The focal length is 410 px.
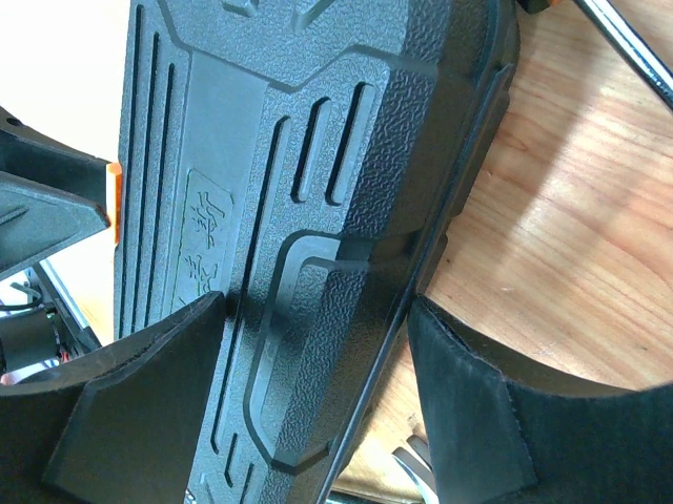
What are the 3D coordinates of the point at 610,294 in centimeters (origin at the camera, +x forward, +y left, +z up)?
(12.9, -8.8, -1.5)

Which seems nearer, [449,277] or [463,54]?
[463,54]

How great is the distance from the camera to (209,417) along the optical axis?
0.169 meters

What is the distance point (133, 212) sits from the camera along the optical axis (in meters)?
0.180

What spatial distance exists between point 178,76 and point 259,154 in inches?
2.06

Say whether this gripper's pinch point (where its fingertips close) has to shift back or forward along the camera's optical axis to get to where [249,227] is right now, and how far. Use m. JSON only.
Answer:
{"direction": "back", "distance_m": 0.020}

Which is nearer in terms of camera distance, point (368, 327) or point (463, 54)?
point (463, 54)

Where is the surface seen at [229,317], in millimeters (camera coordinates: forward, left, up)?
(146, 37, -25)

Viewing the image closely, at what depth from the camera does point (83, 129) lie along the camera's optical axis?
0.365 m

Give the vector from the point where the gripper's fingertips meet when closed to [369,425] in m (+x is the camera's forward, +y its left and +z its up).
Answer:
(0.057, -0.025, -0.070)

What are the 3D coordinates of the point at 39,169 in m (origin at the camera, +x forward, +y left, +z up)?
(0.220, 0.160, 0.043)

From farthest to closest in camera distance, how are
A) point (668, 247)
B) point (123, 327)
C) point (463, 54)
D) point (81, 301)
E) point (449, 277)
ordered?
point (81, 301) > point (123, 327) > point (449, 277) > point (668, 247) > point (463, 54)

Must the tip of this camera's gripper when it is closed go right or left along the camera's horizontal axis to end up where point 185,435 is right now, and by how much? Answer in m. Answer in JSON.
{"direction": "left", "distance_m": 0.033}

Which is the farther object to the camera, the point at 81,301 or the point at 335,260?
the point at 81,301

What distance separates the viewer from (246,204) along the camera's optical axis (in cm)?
12.8

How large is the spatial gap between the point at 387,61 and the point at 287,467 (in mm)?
136

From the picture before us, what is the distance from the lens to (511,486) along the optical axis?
0.069 m

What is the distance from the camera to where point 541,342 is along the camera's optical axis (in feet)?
0.476

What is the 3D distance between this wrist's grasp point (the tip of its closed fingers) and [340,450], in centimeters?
6.1

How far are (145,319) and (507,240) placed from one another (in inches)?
6.37

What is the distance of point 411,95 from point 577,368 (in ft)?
0.363

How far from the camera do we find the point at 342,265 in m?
0.112

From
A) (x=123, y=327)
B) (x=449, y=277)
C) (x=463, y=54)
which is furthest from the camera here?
(x=123, y=327)

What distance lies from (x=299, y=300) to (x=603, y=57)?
11.5cm

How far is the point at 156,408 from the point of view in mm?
91

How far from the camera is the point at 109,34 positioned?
11.96 inches

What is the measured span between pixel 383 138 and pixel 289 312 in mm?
59
